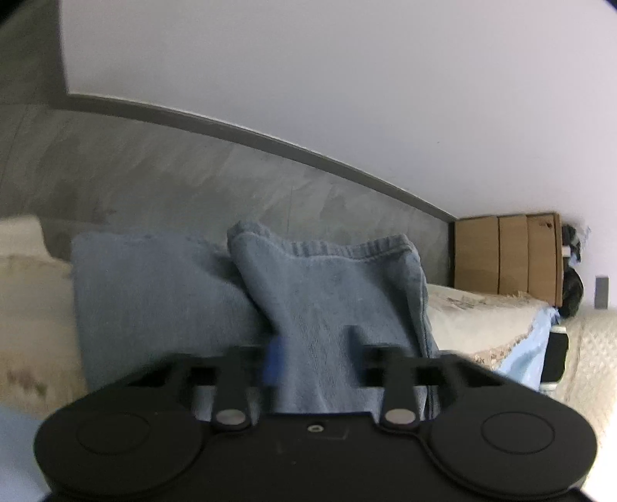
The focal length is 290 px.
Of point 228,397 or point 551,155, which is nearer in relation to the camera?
point 228,397

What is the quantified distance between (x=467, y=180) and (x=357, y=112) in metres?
0.493

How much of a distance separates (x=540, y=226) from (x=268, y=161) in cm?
110.7

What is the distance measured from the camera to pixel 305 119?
61.6 cm

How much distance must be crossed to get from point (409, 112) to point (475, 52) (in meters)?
0.229

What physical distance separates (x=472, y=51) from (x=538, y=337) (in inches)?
33.52

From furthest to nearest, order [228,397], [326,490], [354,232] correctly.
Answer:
[354,232]
[228,397]
[326,490]

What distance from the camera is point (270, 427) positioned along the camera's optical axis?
0.057 m

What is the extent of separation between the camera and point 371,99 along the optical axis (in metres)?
0.513

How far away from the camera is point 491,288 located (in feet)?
3.622

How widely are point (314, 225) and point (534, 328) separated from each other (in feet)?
2.440

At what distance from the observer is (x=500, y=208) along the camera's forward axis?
100.8 centimetres

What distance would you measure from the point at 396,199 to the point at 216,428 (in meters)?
1.095

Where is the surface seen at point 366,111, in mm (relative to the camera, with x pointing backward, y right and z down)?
(-558, 103, -334)

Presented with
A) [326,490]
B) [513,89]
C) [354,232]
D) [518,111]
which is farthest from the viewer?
[354,232]

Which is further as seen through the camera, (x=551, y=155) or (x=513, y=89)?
(x=551, y=155)

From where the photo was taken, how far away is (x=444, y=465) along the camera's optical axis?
0.042 meters

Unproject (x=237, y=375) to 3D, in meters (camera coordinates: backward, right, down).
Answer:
(-0.079, -0.024, 0.033)

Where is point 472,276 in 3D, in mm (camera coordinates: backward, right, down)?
(-1183, 706, 55)

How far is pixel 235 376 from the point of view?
0.078m

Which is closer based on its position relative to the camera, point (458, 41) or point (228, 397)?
point (228, 397)

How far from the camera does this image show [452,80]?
0.404 meters

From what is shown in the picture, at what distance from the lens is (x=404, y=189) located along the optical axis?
993 mm
